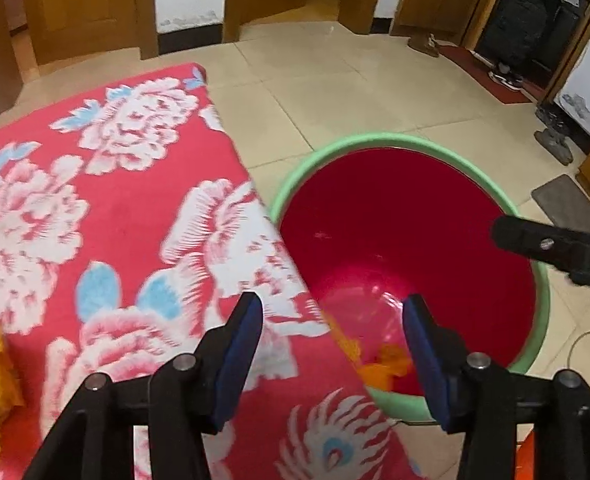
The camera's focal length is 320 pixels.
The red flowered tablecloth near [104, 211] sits 0.19 metres from the camera.
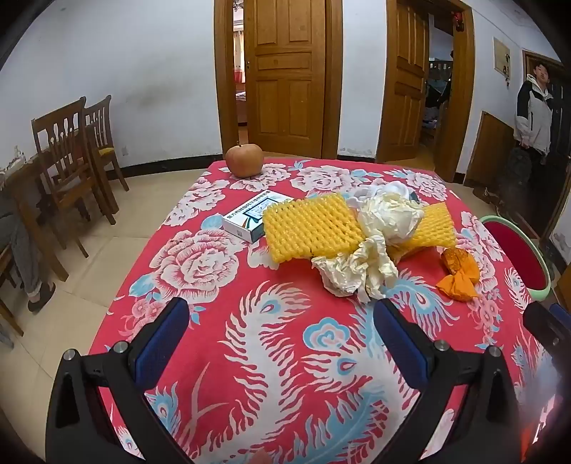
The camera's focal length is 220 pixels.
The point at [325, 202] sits 0.20 metres from the camera.
